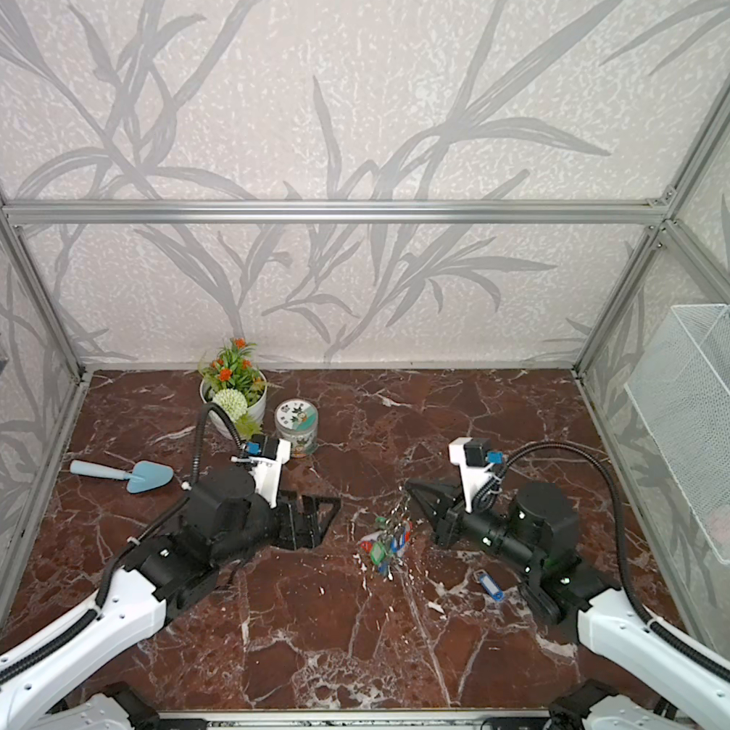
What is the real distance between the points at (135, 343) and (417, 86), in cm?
77.8
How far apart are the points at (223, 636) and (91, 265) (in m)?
0.76
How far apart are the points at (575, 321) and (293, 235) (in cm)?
66.4
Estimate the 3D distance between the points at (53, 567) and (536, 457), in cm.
93.6
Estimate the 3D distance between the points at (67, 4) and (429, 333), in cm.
87.1
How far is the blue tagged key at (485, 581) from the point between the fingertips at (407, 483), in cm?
27.5
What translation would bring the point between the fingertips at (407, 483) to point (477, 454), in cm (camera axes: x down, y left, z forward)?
-5.1, -6.7, -11.3
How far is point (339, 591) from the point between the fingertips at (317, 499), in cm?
22.5
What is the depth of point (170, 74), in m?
0.82
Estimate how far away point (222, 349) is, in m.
1.04
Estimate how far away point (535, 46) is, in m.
0.80
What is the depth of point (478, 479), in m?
0.69
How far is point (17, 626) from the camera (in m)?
0.86
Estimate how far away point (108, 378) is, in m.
1.23
